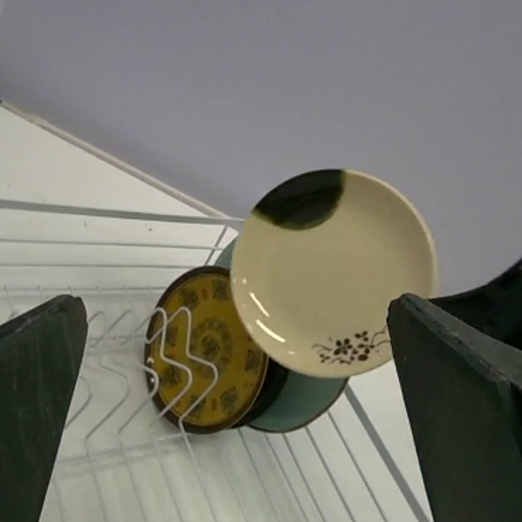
how far is the dish rack at x=149, y=498 off the gripper centerline, left or right? (in cm) Roughly is fine. Number only. Count right as positive.
Answer:
-8
Could you work out how far sideways the hand must move to line up with the yellow patterned plate at x=212, y=399? (in cm) Roughly is fine. Number only. Use signs: + is right.
Answer:
-3
If the hand keeps moving straight where it points, how far until the fingertips are level with the dish rack at x=149, y=498? (in cm) Roughly is fine. Number only.
Answer:
4
